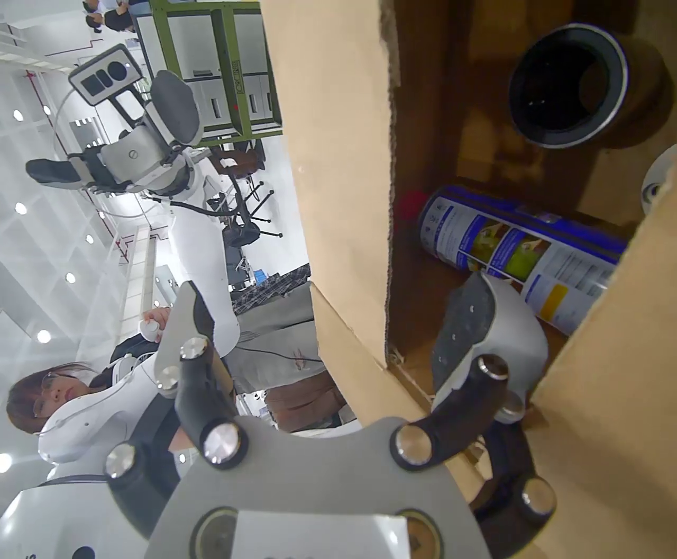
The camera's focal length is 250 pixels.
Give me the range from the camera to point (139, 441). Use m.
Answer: 0.07
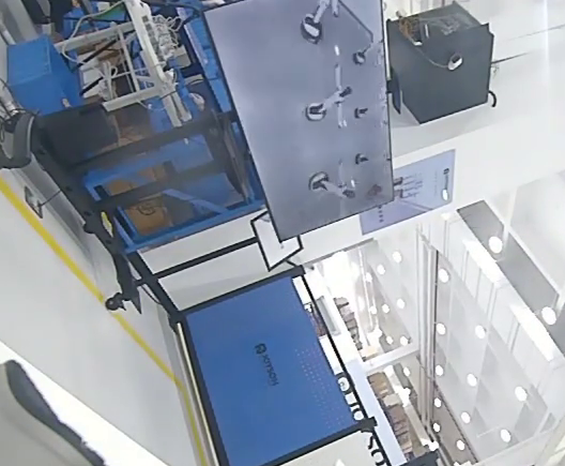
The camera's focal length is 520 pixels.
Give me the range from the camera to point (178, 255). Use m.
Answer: 3.96
